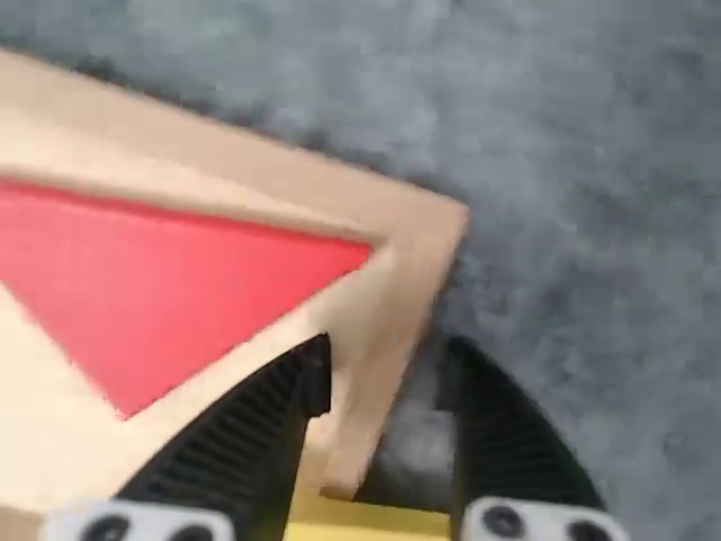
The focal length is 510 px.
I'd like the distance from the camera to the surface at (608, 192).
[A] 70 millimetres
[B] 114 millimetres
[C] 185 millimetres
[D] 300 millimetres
B
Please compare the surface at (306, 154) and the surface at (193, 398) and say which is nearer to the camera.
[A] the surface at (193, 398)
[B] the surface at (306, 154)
B
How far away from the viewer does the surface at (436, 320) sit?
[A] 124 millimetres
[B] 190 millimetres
A
